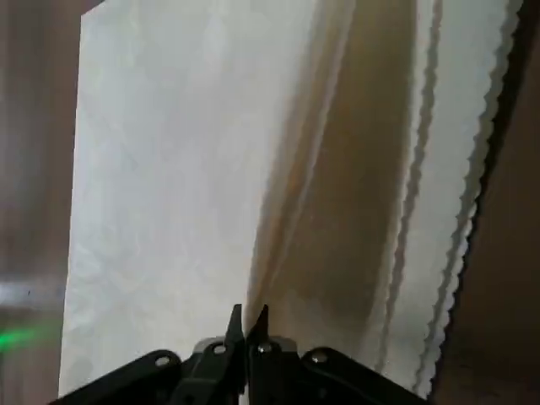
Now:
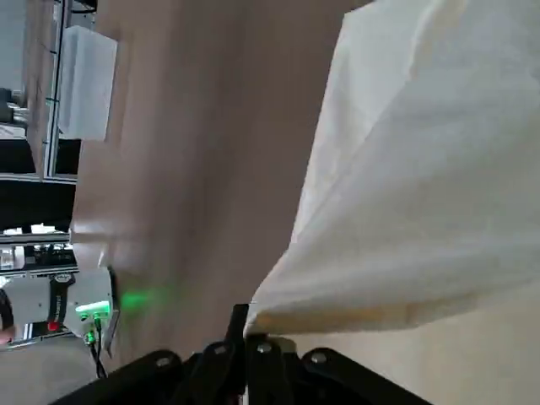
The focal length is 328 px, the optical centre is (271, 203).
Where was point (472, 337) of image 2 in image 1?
[169, 300]
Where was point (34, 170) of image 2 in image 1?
out of view
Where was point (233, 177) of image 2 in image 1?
[45, 188]
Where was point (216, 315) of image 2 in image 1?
[46, 333]
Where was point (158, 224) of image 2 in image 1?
[8, 250]
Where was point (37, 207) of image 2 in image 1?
out of view
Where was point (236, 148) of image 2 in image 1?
[45, 159]
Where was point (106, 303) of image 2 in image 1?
out of view
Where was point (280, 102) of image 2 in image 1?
[64, 108]
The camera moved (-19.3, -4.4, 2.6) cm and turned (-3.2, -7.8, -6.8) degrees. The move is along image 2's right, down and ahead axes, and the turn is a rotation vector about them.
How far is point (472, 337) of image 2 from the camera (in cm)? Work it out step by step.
In image 1: (169, 300)
Lens distortion: small
Without the rotation = (169, 300) rotated by (3.2, 7.8, 6.8) degrees = (208, 268)
Shift in x = 208 − 472 = -264 px
Pixels from centre = 208 − 271 = -63 px
Depth = (focal length × move right − pixels from centre × move ahead) ÷ shift = (328 × (-19.3) − (-63) × 2.6) ÷ (-264) = (-6330.4 − (-163.8)) ÷ (-264) = -6166.6 ÷ (-264) = 23.4 cm
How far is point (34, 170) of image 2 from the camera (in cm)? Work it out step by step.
In image 1: out of view, so can't triangulate
Depth by eye ≈ 197.2 cm
